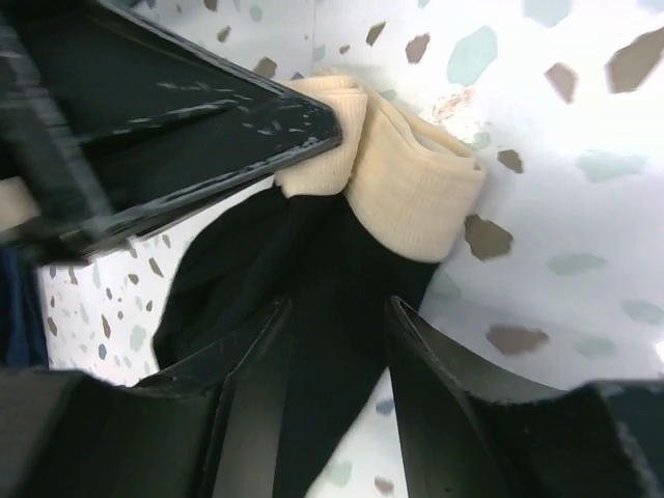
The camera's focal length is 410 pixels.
Are my finger tips less than 0.2 metres off from the navy garment at (22,326)? Return a boolean.
Answer:
False
